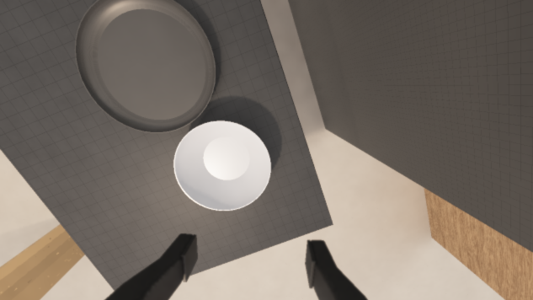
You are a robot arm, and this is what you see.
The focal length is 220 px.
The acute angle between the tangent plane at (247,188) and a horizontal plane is 54 degrees.
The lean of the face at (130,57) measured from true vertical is 90 degrees.
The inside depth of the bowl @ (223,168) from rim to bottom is 6 centimetres.
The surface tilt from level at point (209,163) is 1 degree.
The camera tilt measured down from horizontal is 74 degrees.
